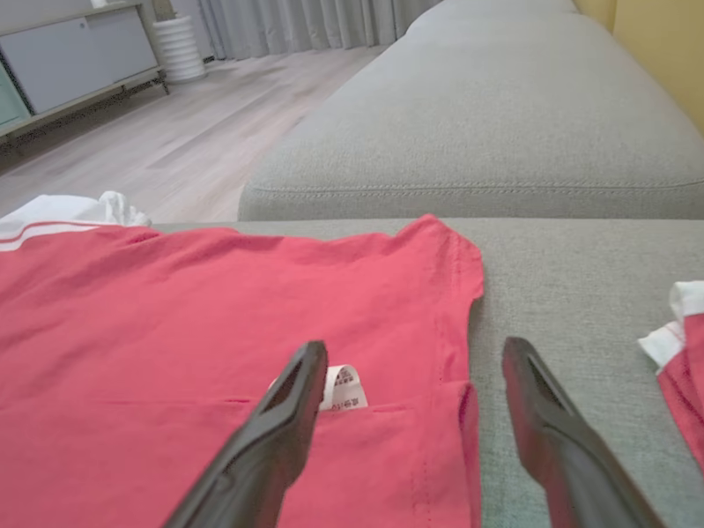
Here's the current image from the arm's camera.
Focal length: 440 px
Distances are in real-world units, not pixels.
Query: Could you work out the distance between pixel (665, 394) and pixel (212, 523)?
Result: 16.4 cm.
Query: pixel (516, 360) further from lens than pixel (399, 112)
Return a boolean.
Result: False
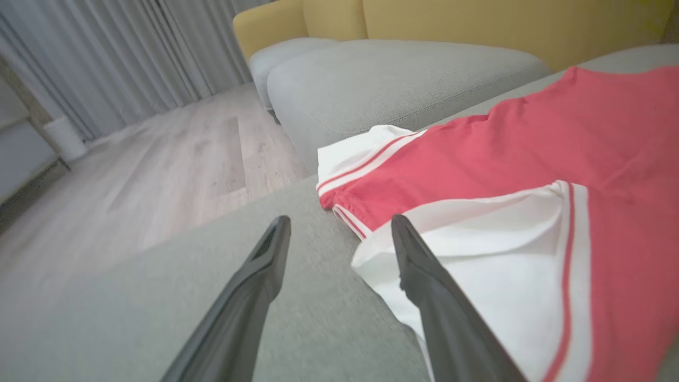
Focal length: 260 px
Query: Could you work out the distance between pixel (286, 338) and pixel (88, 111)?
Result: 394.6 cm.
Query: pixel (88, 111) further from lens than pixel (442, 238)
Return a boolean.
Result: True
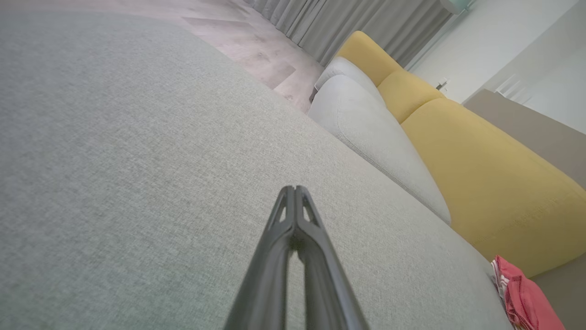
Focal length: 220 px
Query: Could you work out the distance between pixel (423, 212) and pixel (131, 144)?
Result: 48.8 cm.
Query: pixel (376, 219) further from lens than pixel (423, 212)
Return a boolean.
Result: False
